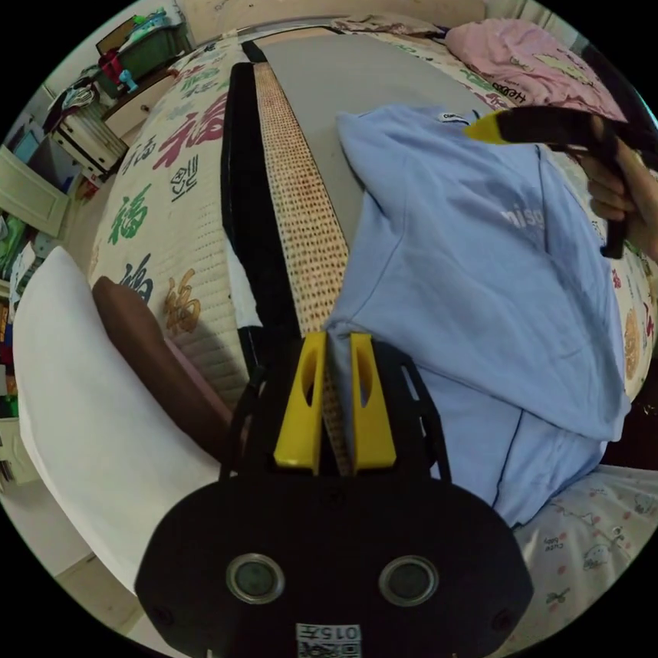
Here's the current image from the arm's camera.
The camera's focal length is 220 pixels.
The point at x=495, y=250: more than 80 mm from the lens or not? yes
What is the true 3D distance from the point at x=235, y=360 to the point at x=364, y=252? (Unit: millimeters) approx. 163 mm
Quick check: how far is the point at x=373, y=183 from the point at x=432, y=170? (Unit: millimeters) approx. 85 mm
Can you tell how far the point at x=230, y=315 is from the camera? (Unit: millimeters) approx. 200 mm
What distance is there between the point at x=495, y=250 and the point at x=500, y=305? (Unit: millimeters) approx. 73 mm
